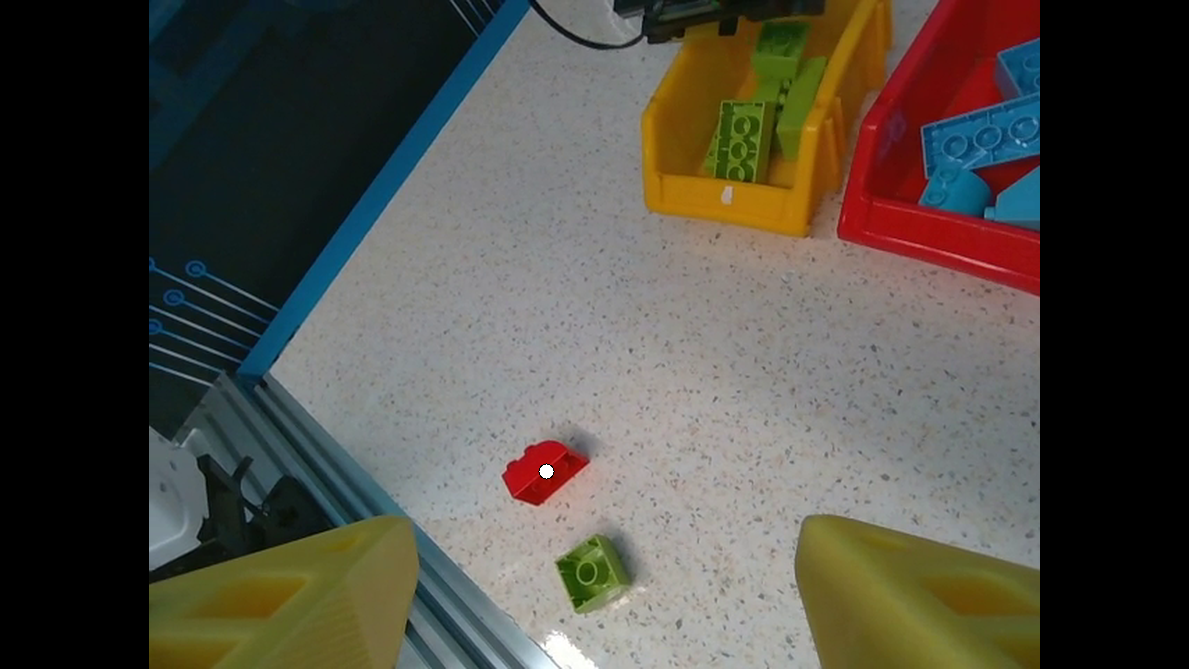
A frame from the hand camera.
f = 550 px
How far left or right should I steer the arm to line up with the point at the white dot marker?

left 1.3 inches

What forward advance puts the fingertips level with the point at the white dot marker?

8.1 inches

